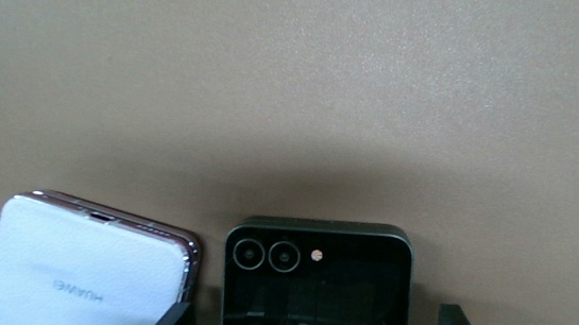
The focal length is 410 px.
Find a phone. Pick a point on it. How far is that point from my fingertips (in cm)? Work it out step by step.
Where the fingertips would meet: at (317, 313), depth ≈ 16.4 cm
Phone: at (317, 290), depth ≈ 15.2 cm
Forward = object depth − fingertip depth = 15.2 − 16.4 = -1.2 cm
Right of the fingertips ≈ 0.1 cm
Down from the fingertips ≈ -1.3 cm
Distance = √(forward² + right² + down²) = √((-1.2)² + 0.1² + (-1.3)²) = 1.8 cm
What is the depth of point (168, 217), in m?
0.168
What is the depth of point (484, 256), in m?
0.165
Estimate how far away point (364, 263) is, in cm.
15.1
